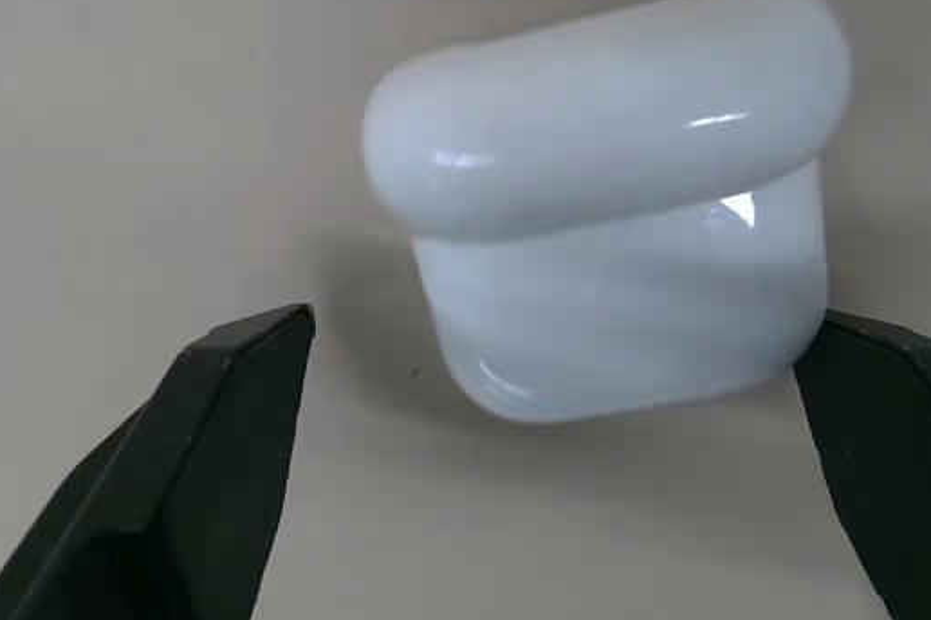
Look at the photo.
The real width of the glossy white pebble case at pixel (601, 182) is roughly 4.7 centimeters.
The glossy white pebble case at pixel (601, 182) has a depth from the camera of 7.6 centimeters.
